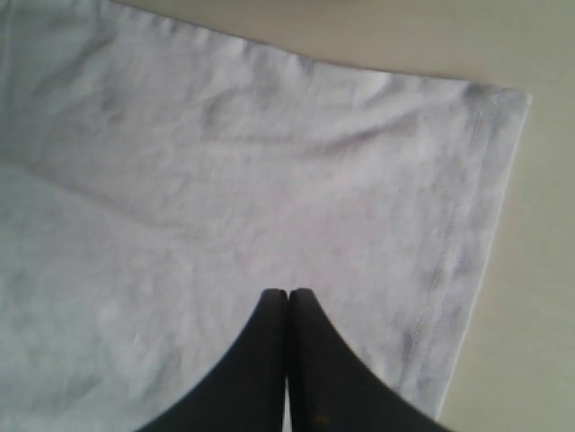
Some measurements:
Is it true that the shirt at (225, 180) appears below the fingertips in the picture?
No.
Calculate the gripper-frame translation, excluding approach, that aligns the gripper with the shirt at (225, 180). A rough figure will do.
Left by 0.03 metres and up by 0.00 metres.
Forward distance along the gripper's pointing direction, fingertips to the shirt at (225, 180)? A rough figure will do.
0.12 metres.
